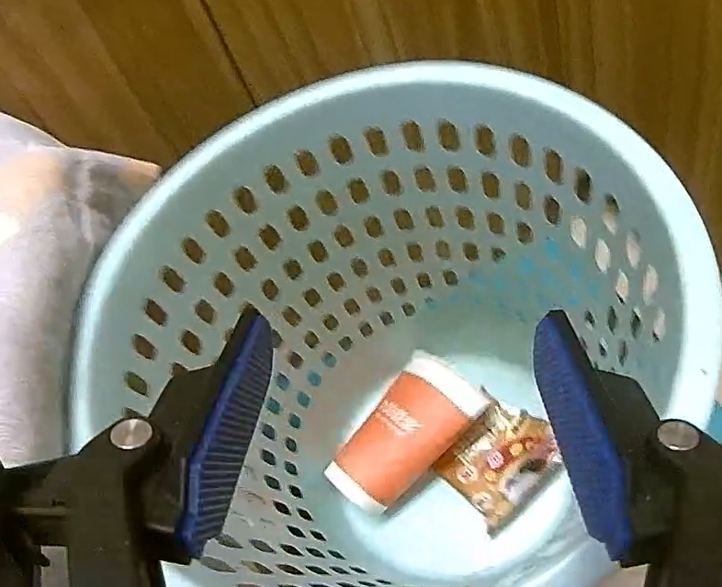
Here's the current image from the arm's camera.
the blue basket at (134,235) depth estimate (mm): 268
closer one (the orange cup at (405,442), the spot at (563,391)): spot at (563,391)
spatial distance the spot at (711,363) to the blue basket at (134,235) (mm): 255
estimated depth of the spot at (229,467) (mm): 94
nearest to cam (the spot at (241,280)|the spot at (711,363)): spot at (711,363)
